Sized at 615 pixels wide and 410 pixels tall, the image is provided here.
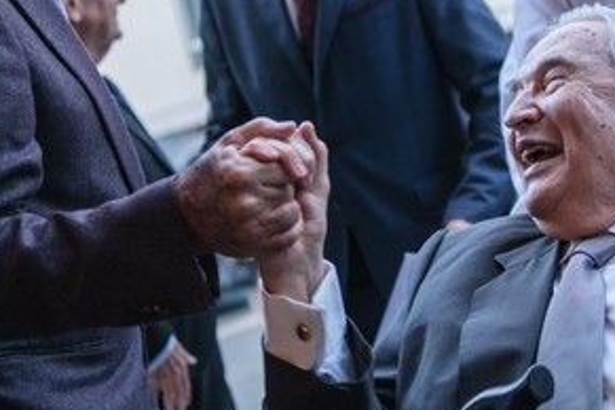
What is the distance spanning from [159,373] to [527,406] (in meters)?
1.41

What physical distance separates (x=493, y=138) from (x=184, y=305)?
4.69 ft

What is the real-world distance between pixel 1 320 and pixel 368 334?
5.32 ft

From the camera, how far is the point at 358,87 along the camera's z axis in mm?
2780

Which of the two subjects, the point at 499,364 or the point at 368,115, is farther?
the point at 368,115

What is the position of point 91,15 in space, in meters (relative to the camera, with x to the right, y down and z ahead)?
(-0.59, -0.52, 3.27)

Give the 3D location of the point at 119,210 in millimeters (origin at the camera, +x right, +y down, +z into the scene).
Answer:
(-208, 5, 1331)

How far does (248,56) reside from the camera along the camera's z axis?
2938 millimetres

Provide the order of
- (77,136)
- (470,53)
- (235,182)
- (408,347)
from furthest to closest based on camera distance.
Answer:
(470,53)
(408,347)
(77,136)
(235,182)

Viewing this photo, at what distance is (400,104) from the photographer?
9.11 feet

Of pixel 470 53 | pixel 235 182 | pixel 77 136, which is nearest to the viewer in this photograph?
pixel 235 182

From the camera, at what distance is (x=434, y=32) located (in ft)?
9.11

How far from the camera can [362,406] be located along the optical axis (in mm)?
1642

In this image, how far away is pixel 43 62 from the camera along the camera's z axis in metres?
1.50

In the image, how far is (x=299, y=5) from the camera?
2.90m

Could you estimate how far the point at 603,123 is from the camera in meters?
1.80

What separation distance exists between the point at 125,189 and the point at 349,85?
1244 mm

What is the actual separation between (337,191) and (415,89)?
0.98ft

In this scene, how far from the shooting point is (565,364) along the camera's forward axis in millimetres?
1608

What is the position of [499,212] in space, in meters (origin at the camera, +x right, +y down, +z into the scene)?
(0.41, 0.02, 2.57)

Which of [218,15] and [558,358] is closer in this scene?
[558,358]

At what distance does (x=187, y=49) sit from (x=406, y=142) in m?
14.5

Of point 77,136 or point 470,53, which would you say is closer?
point 77,136
